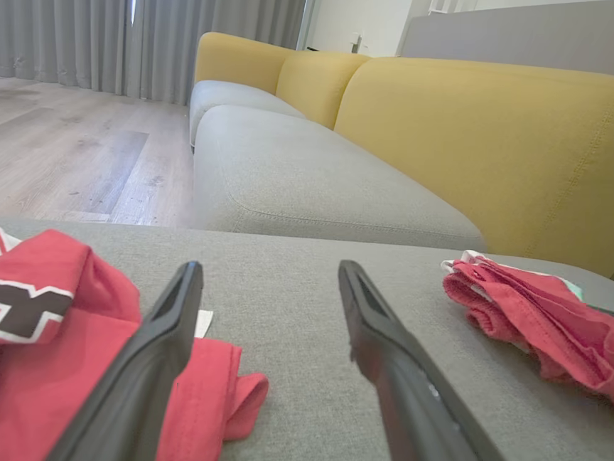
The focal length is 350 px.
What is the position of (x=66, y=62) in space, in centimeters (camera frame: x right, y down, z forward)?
(-207.3, -146.5, 280.7)

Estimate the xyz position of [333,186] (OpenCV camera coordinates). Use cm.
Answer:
(5.0, -8.3, 68.2)

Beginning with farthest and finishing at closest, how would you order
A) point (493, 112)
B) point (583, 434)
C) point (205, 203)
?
point (493, 112)
point (205, 203)
point (583, 434)

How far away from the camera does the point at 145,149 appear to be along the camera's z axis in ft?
5.794

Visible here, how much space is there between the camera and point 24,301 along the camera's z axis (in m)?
0.138

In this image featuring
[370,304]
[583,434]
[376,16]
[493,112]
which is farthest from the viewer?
[376,16]

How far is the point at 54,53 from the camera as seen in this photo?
2754 mm

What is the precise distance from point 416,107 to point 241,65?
1.819 meters

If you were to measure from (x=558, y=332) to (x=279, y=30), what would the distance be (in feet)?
11.746

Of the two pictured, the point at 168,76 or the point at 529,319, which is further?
the point at 168,76

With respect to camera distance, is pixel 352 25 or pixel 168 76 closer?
pixel 352 25

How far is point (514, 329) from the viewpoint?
0.271m

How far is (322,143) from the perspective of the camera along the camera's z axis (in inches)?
40.50

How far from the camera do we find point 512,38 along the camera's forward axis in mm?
1196

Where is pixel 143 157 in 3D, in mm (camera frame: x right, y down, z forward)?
(-809, -362, 1657)

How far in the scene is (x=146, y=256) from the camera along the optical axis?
0.290 meters

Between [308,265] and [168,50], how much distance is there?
11.086ft

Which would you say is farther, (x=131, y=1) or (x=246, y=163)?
(x=131, y=1)

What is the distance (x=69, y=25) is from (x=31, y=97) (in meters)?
0.944

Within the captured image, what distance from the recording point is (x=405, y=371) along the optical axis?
72 millimetres

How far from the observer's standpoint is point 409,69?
120.2 cm

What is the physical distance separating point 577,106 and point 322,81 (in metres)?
1.283

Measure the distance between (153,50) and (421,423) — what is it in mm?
3628
